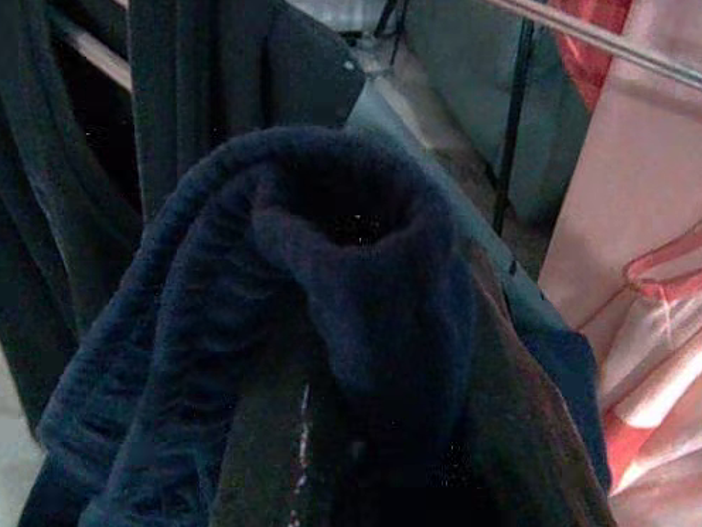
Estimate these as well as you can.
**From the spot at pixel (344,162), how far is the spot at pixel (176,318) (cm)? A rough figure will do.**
About 3 cm, straight-line.

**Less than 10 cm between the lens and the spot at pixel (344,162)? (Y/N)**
Y

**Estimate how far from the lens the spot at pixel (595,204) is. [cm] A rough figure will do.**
About 52 cm.

